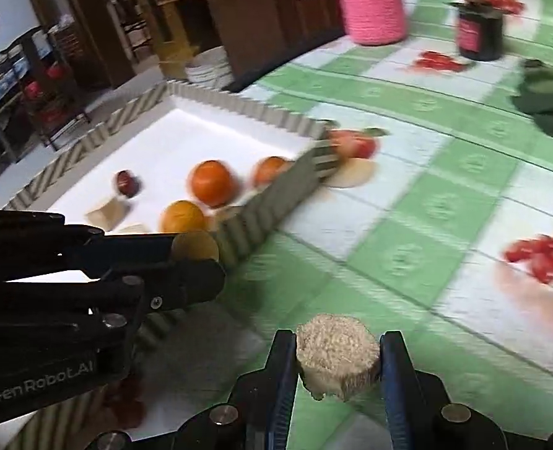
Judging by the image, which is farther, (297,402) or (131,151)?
(131,151)

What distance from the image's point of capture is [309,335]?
111 millimetres

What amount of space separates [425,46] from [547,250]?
32.7 cm

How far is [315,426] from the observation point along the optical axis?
150mm

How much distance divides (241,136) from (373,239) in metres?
0.16

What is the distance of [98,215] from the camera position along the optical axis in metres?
0.27

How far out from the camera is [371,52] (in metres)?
0.42

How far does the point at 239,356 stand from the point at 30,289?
0.376 ft

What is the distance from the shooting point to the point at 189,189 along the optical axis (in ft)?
0.86

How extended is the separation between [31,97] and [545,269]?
3.33 m

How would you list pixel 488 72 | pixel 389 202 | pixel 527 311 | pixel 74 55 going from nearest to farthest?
pixel 527 311, pixel 389 202, pixel 488 72, pixel 74 55

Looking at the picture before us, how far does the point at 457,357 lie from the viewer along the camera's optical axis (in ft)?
0.50

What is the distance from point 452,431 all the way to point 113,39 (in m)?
4.12

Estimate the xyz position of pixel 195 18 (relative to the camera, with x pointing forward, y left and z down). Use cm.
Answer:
(188.4, 48.7, -114.8)

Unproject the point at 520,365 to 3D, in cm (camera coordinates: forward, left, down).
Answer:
(13.8, -10.9, 6.4)

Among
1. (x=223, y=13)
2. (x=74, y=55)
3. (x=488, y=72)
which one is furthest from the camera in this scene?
(x=74, y=55)

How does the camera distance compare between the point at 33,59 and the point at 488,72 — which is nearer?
the point at 488,72

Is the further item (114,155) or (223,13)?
(223,13)

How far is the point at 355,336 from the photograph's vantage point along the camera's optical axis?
0.11m

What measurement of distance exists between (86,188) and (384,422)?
320mm

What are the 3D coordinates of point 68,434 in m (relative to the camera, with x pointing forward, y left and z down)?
(0.169, 0.124, 0.114)

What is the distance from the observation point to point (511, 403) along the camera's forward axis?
0.420ft

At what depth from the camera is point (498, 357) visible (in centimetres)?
14.5
